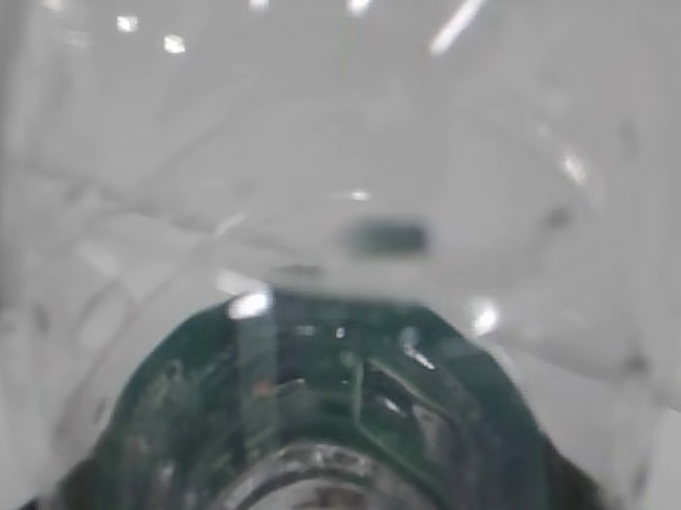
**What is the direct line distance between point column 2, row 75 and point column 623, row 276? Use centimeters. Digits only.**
56.4

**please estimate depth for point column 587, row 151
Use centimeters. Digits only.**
46.1

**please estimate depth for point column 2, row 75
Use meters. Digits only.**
0.666

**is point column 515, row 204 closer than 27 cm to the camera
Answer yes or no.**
No

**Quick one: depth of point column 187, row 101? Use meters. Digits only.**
0.554

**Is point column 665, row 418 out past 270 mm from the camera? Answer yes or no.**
Yes

